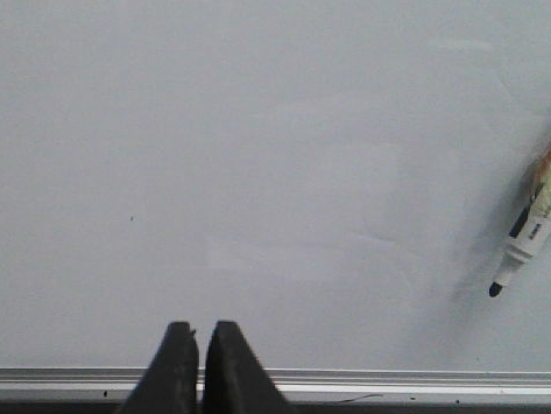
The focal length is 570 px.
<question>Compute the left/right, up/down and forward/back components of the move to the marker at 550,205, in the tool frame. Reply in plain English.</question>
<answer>Move 15.7 centimetres right, 2.2 centimetres down and 14.2 centimetres forward.</answer>
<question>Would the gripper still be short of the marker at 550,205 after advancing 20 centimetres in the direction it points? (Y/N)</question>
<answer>N</answer>
